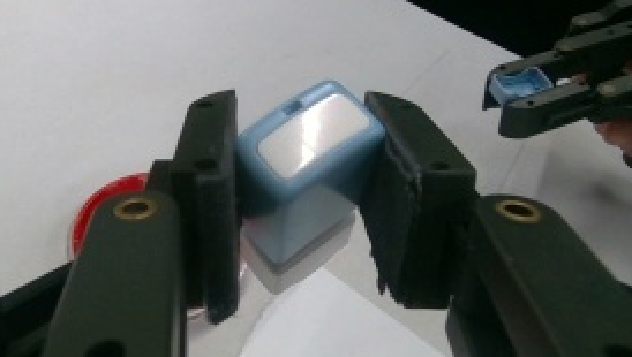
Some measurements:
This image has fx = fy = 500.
Give me the depth of point (54, 31).
[A] 0.318 m [B] 0.685 m

[A]

Please report the distance between the lens and point (550, 266).
[A] 0.470 m [B] 0.126 m [C] 0.065 m [D] 0.244 m

[C]

Which is more close to camera, point (312, 107) or point (480, 88)?
[A] point (480, 88) [B] point (312, 107)

[B]

Give me the range from the camera to point (513, 275).
[A] 0.013 m [B] 0.064 m [C] 0.023 m [D] 0.038 m

[B]

Tell me if point (17, 12) is beyond 0.16 m from the camera.
[A] No [B] Yes

[B]

What's the camera's distance to point (330, 19)?
[A] 1.450 m [B] 0.978 m [C] 0.660 m [D] 0.445 m

[D]

